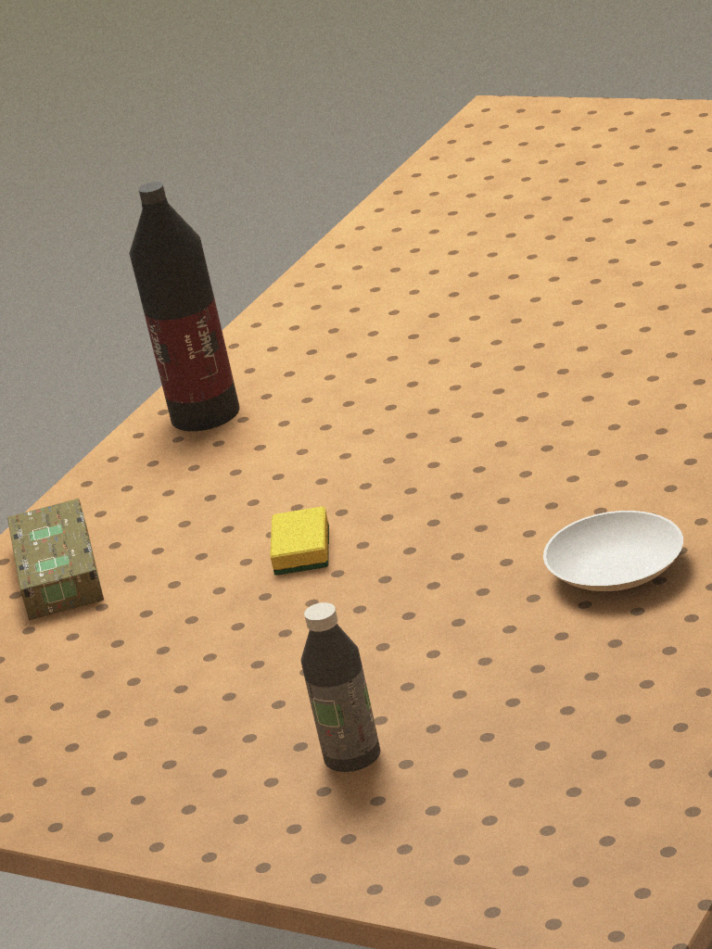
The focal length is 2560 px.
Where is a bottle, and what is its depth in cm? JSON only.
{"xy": [182, 316], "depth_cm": 309.1}
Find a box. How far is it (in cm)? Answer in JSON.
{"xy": [54, 559], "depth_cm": 287.0}
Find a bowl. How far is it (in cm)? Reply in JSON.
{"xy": [613, 550], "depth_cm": 273.9}
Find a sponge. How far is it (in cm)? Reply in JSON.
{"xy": [299, 540], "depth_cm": 283.5}
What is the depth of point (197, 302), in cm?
309.2
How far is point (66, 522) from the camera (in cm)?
294.0
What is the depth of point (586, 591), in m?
2.685
